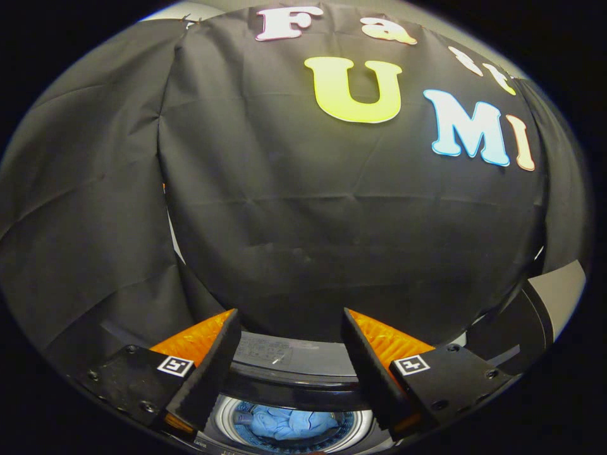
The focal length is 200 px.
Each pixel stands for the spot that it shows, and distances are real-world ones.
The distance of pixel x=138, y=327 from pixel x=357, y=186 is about 29.4 in.
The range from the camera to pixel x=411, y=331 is 23.6 in.
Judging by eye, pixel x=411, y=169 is 18.9 in from the camera.
